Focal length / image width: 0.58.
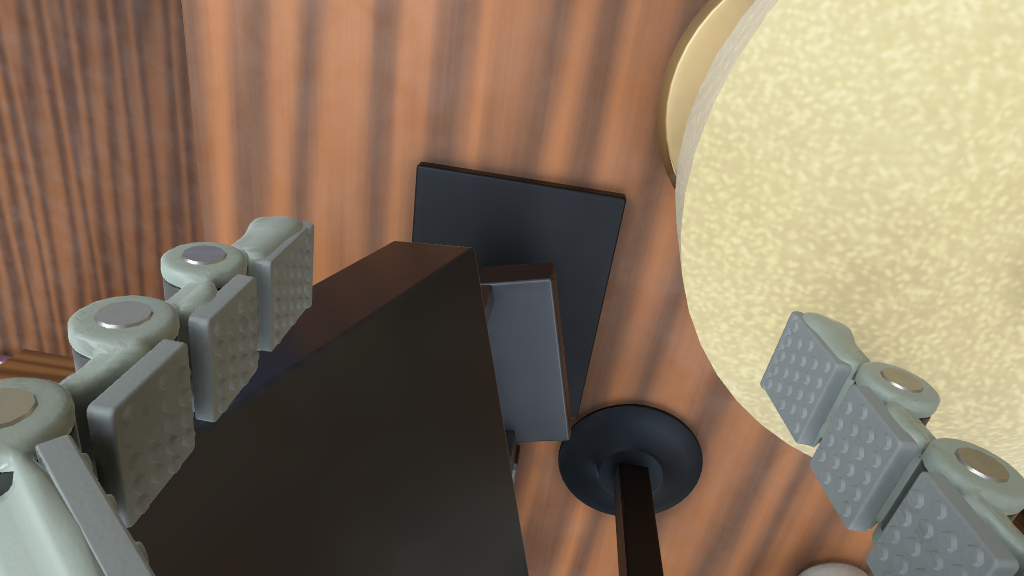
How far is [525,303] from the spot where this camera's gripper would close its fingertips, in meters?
0.183

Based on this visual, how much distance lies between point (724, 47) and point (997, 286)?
11.0 centimetres

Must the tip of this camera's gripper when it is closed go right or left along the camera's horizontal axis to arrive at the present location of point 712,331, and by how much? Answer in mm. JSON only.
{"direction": "right", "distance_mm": 59}

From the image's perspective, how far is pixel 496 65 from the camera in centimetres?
37.6

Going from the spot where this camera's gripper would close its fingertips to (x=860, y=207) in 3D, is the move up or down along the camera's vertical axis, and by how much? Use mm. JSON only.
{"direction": "up", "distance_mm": 26}

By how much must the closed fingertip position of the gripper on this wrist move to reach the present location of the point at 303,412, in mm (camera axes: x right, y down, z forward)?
(-68, 31, 23)

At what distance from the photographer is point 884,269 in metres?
0.160

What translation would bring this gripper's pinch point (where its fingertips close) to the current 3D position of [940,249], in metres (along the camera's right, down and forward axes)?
(0.102, -0.014, 0.006)

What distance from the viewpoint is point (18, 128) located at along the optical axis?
1250 mm

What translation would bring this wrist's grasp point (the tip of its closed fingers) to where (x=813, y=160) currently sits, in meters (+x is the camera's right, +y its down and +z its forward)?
(0.073, -0.039, 0.013)

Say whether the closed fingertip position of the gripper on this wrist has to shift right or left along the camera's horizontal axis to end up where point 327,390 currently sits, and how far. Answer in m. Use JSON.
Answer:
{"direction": "left", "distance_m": 0.064}

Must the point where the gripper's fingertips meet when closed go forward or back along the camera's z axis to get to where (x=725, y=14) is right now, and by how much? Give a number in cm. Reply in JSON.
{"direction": "forward", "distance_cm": 19.5}

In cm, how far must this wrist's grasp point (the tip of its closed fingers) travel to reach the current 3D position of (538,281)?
17.7

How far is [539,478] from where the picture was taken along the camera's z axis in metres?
0.514

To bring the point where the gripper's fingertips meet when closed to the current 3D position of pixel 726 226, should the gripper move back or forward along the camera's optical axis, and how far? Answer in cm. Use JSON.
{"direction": "forward", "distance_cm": 3.3}

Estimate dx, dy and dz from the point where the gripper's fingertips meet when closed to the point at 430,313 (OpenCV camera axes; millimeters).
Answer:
(-38, 5, 68)

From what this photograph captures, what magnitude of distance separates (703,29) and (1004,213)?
9.41 inches

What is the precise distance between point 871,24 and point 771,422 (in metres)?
0.131

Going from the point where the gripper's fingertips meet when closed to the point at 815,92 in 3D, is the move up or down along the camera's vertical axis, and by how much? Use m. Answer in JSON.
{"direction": "up", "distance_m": 0.056}

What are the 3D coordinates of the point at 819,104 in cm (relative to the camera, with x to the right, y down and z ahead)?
(8.1, -4.9, 15.9)
